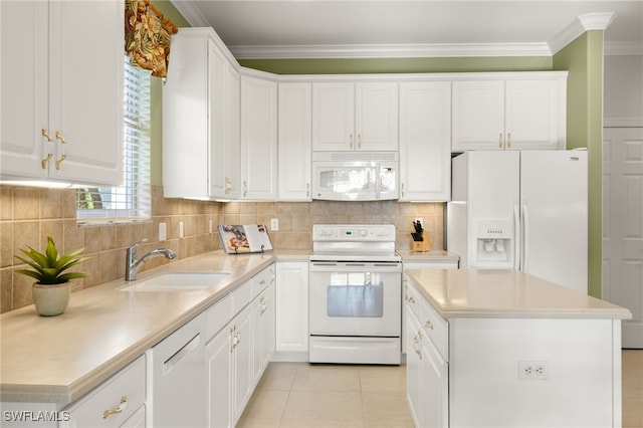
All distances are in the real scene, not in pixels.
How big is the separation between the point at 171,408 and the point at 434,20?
3316mm

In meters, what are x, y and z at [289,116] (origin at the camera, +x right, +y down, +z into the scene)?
(-0.29, -0.90, 3.70)

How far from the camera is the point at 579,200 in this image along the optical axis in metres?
3.18

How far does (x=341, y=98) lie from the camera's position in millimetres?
3678

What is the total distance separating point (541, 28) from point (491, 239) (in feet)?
6.22

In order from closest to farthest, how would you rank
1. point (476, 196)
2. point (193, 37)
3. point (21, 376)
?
point (21, 376), point (193, 37), point (476, 196)

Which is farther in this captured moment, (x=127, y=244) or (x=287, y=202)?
(x=287, y=202)

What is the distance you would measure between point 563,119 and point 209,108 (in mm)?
3051

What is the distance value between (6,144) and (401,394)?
2707 millimetres

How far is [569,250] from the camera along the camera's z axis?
321 centimetres

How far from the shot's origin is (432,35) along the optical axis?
3.60 m

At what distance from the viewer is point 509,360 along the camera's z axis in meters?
1.54

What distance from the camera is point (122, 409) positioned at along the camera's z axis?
41.7 inches

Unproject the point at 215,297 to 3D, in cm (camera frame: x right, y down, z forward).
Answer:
(-48, 38, 180)

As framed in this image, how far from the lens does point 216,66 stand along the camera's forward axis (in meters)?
2.87

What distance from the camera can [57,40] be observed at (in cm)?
124

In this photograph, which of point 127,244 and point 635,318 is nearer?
point 127,244

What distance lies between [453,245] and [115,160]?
2.86 m

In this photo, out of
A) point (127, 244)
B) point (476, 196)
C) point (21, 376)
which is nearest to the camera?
point (21, 376)

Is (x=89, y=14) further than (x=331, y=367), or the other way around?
(x=331, y=367)

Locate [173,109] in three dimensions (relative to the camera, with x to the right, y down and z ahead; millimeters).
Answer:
(-1016, -720, 2750)

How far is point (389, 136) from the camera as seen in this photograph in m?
3.66

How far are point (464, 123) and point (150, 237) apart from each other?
2792mm
